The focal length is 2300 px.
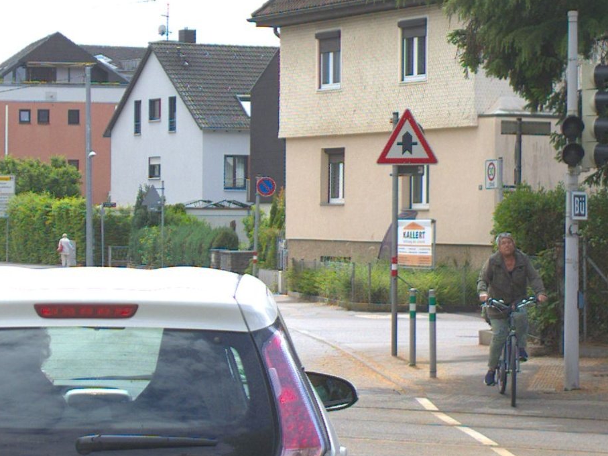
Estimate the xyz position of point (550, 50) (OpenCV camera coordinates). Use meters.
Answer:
(2.73, -1.96, 25.81)

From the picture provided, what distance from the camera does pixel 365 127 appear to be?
5517 centimetres

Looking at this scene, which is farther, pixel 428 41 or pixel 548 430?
pixel 428 41

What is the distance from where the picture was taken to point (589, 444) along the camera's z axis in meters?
19.8

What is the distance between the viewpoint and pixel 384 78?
5450 cm

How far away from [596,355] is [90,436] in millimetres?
17923

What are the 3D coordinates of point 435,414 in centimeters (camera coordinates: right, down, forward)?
(130, 184, 2290)

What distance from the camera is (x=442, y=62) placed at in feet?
172

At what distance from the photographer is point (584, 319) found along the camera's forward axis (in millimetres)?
24596

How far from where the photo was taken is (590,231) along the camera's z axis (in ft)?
96.5

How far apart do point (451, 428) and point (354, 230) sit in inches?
1371

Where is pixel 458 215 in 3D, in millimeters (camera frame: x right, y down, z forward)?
(3447, -280, 51853)

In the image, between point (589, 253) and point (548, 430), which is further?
point (589, 253)

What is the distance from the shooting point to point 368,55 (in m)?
55.2

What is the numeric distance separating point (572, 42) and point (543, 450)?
26.9 feet

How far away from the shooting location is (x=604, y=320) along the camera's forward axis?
28.4 metres

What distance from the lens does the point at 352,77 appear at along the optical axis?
5595 centimetres

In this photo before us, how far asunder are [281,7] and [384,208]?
653cm

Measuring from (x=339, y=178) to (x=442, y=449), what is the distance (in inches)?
1483

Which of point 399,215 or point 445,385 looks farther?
point 399,215

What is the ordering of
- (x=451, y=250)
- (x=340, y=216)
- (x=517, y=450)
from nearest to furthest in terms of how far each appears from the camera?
(x=517, y=450), (x=451, y=250), (x=340, y=216)

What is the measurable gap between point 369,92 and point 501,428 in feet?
112

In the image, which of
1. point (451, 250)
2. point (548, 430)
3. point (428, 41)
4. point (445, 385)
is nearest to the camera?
point (548, 430)
